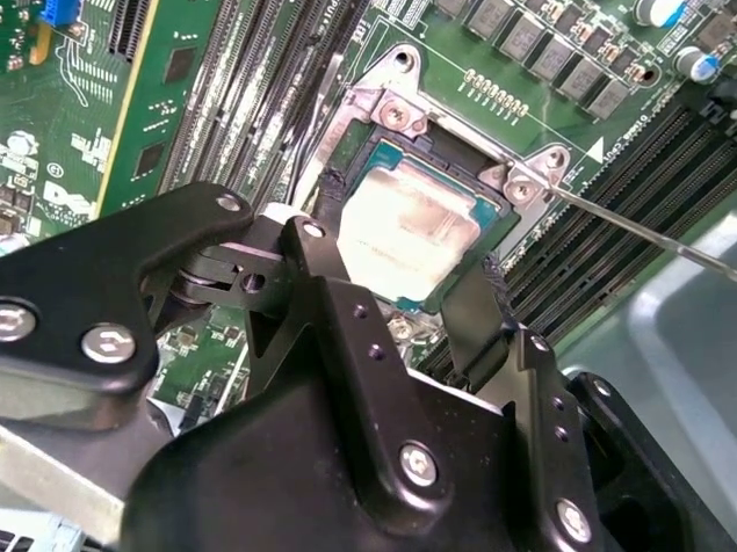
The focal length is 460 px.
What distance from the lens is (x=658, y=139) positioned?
136mm

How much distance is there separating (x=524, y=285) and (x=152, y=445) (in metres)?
0.140

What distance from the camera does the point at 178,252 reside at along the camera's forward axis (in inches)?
3.33

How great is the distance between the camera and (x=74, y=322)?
0.061 metres

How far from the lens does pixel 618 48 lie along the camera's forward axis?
0.404 feet

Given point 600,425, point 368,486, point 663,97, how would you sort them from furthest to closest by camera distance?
point 663,97 > point 600,425 > point 368,486

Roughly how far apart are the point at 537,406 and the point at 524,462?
1.5cm

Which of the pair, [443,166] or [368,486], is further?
[443,166]

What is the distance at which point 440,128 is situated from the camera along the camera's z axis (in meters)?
0.137

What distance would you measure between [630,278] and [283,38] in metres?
0.143

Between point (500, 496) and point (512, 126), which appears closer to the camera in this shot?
point (500, 496)

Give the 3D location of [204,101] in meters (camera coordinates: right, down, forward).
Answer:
(-0.048, -0.051, 0.134)

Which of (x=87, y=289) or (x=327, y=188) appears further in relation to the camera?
(x=327, y=188)

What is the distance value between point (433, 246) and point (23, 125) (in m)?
0.136

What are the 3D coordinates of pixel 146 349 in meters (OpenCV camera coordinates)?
(-0.030, 0.010, 0.063)

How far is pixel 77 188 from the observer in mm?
156

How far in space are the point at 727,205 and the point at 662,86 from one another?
5.1cm

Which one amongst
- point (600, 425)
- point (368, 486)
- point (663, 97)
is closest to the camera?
point (368, 486)

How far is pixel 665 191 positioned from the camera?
0.146 meters

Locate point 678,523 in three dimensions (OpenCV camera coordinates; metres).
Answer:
(0.057, 0.046, 0.085)

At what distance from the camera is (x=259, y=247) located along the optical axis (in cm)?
10.6

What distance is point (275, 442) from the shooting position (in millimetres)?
63

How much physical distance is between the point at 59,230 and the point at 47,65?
0.060 m
